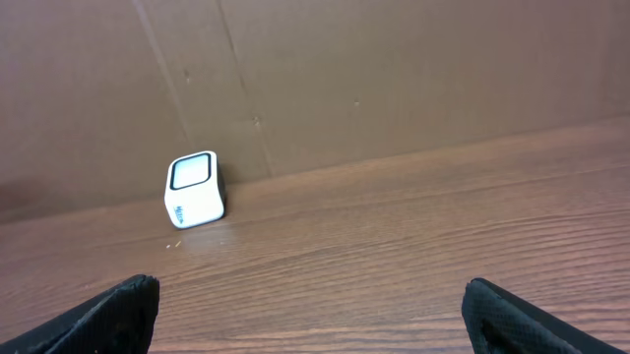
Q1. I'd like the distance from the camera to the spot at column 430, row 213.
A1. 0.43 meters

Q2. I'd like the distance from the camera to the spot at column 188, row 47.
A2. 0.56 meters

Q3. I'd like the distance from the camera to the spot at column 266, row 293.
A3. 0.36 meters

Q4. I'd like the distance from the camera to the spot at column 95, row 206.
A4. 0.72 meters

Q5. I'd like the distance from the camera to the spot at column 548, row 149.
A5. 0.51 meters

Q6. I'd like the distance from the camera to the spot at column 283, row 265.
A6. 0.40 meters

